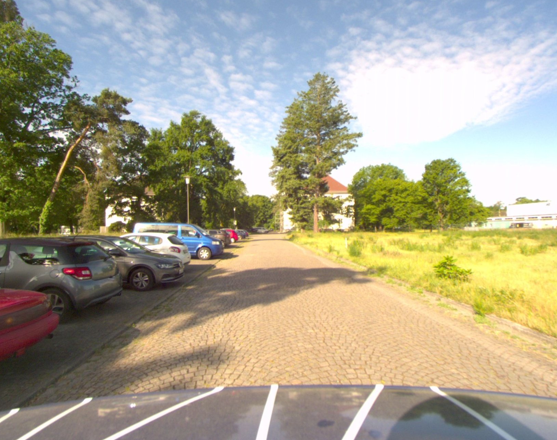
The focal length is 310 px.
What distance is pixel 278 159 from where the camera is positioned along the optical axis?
58368 mm

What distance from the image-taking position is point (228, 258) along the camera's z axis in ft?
60.8

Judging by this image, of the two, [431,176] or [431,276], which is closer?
[431,276]

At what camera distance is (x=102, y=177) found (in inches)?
1561

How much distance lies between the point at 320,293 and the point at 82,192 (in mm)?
40736

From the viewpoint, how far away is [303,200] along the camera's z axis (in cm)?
5750

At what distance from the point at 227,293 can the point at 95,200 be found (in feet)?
122

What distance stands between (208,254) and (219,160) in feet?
194

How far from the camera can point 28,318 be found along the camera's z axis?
11.5 feet

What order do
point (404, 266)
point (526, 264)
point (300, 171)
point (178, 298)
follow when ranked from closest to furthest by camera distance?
point (178, 298), point (404, 266), point (526, 264), point (300, 171)

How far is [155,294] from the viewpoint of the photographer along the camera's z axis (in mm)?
8259

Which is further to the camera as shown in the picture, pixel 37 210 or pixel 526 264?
pixel 37 210

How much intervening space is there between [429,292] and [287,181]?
51.0 m

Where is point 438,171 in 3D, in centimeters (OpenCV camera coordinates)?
(2313, -697, 4546)

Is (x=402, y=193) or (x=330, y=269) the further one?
(x=402, y=193)

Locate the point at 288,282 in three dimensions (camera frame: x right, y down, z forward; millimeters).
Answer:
(299, 1899, 9407)

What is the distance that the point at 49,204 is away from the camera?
36.5m

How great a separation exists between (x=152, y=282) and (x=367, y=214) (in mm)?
59089

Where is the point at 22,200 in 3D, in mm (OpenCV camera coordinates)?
(-30680, -2239, 36942)

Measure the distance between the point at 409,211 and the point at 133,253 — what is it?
2234 inches

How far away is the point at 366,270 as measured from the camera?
38.7 ft

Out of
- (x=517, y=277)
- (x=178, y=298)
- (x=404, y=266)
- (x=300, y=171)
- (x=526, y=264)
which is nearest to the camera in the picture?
(x=178, y=298)

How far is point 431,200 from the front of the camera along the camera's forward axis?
149 ft
